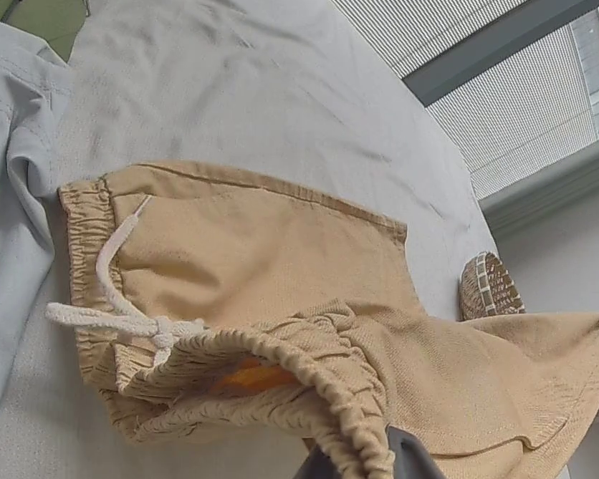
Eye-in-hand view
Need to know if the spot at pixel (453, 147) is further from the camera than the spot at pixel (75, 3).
yes
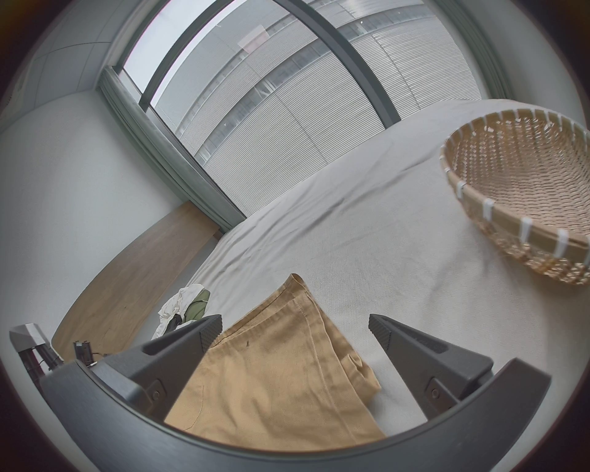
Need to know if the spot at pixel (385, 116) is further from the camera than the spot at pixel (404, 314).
yes
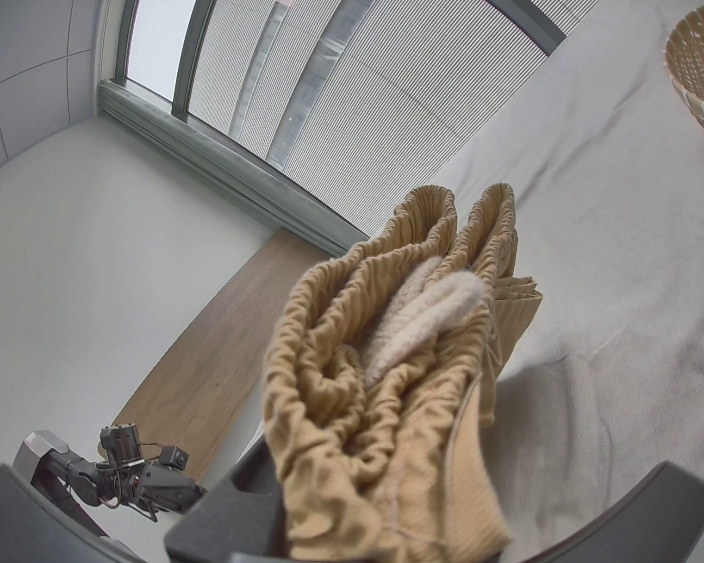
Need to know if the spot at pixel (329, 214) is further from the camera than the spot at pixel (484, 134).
yes
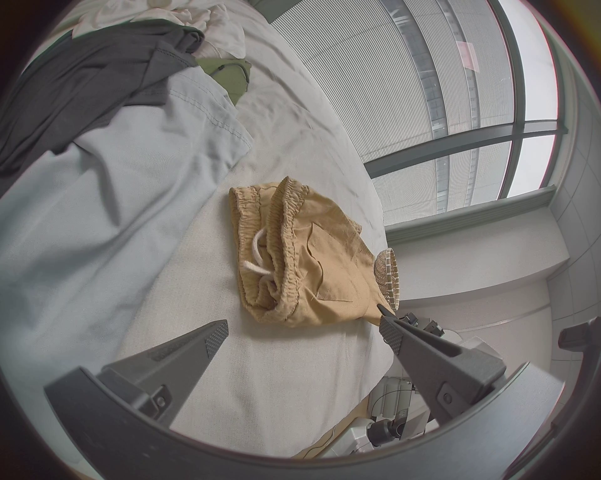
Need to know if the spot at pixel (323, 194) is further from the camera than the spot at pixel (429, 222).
no
